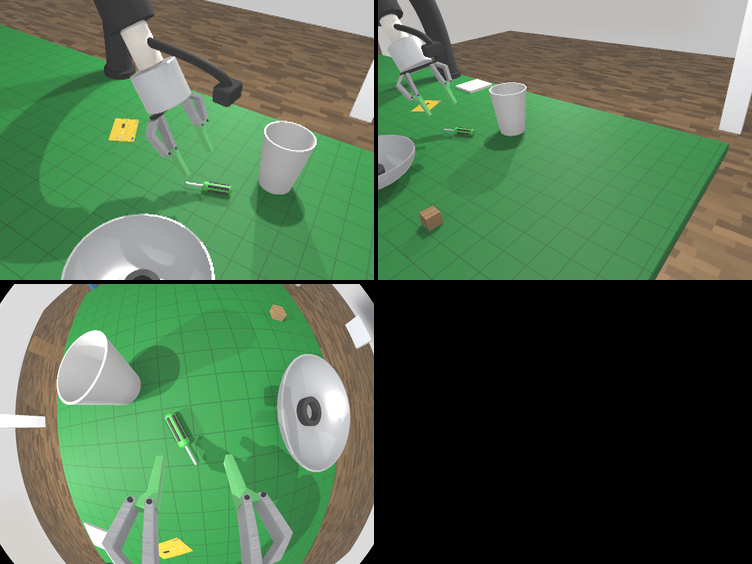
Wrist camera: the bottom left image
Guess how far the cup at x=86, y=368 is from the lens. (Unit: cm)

approx. 15.4 centimeters

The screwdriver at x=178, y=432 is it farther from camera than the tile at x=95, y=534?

no

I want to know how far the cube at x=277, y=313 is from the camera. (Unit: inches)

approx. 6.7 inches

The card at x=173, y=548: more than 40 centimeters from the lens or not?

no

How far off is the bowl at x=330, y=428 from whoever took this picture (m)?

approx. 0.163 meters

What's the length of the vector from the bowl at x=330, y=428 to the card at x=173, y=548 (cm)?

approx. 40.1 centimeters

